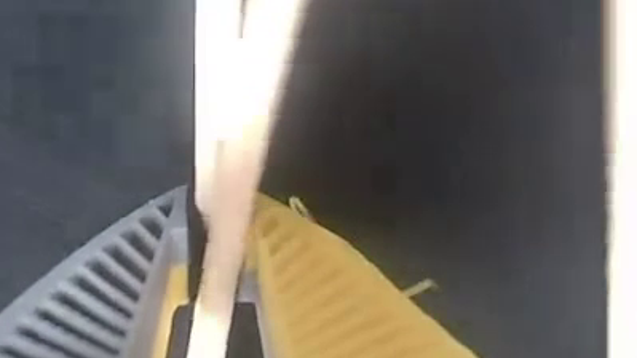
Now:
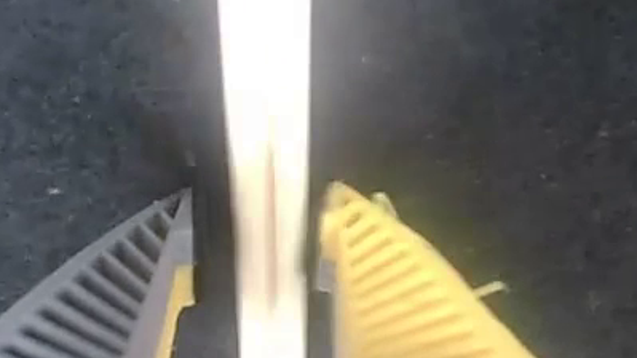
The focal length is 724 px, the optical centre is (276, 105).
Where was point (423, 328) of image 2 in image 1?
moved
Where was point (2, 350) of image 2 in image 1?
on the gripper
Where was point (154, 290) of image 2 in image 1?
on the gripper
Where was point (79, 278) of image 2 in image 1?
on the gripper
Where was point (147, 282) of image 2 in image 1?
on the gripper
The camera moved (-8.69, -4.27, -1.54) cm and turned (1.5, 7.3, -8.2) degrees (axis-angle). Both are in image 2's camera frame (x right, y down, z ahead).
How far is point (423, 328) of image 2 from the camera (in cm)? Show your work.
Match in image 1: it moved, so can't triangulate
Depth by eye ≈ 9.4 cm
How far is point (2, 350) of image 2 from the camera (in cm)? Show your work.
Match in image 1: it moves with the camera, so can't triangulate
Depth by eye ≈ 8.8 cm
